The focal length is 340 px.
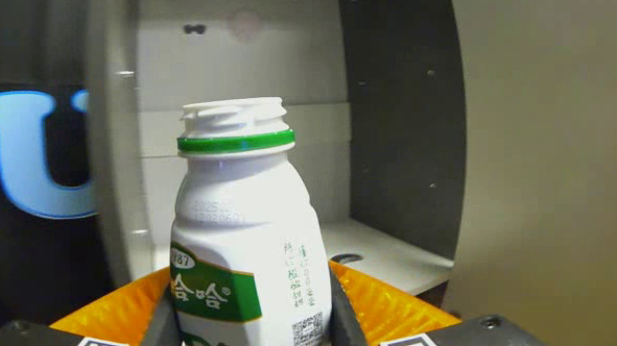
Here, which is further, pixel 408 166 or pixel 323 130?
pixel 323 130

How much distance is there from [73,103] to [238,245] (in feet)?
2.091

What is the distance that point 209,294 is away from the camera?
0.317ft

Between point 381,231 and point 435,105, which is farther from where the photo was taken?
point 381,231

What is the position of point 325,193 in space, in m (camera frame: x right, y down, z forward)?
(0.031, 0.043, 0.609)

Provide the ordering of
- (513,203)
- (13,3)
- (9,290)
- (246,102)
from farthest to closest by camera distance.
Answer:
(9,290), (13,3), (513,203), (246,102)

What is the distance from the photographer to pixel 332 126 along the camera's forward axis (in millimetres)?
582

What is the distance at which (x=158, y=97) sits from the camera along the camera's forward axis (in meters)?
0.444

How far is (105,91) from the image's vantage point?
0.167 m

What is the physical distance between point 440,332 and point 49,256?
770 mm

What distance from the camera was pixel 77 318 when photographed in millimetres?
86

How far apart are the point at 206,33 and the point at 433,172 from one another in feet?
1.347

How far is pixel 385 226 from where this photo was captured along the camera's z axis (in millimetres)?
541

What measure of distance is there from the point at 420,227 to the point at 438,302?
5.01 inches

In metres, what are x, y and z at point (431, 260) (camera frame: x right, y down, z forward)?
(0.171, 0.140, 0.430)

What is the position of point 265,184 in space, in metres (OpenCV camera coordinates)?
(-0.013, 0.004, 0.102)

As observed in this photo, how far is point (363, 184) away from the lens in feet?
1.911

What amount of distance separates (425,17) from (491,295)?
392mm

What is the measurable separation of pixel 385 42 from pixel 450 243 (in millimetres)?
335

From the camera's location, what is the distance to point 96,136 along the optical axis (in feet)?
0.564

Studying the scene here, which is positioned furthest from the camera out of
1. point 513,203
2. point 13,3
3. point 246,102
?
point 13,3

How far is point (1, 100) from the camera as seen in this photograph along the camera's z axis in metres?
0.435

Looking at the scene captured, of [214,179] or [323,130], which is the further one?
[323,130]
